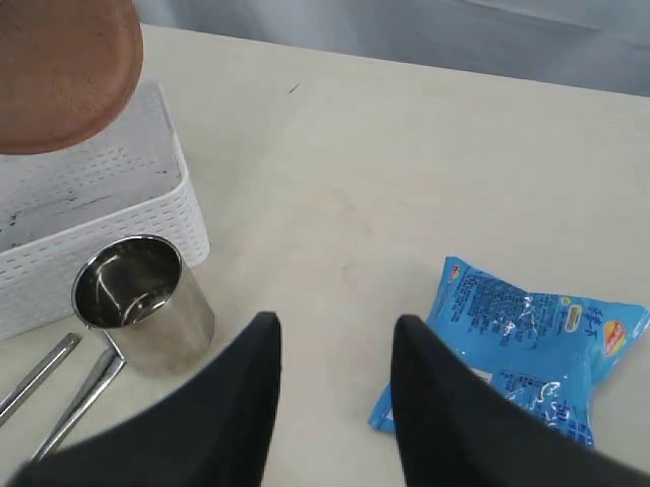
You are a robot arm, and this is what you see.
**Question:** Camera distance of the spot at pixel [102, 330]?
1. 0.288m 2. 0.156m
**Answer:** 1

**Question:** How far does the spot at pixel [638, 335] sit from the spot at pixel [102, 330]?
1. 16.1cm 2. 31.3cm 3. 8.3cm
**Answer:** 2

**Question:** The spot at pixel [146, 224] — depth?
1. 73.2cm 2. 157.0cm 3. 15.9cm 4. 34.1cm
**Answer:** 4

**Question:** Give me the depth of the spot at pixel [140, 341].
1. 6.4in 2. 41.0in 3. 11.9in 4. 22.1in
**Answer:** 3

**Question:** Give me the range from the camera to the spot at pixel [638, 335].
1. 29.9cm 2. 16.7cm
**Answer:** 1

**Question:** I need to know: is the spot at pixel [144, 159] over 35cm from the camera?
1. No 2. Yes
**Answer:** 2

